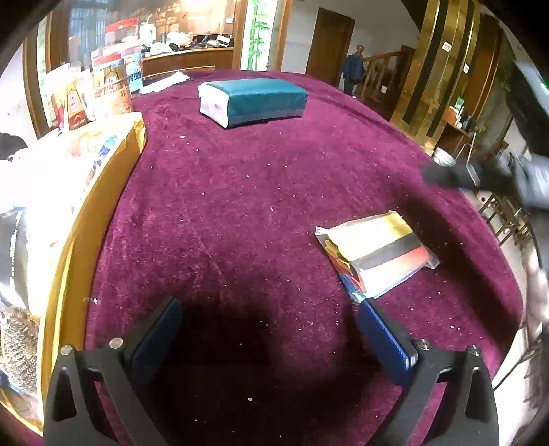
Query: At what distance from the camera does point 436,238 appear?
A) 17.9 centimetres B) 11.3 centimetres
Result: A
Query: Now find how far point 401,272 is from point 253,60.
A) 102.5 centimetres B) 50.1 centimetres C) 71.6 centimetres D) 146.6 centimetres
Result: D
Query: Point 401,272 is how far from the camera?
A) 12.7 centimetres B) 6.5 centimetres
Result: A
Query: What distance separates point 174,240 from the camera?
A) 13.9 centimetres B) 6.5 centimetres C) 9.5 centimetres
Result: A
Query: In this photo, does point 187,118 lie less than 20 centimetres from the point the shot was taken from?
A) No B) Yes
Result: A
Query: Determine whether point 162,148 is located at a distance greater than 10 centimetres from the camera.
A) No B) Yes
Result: B
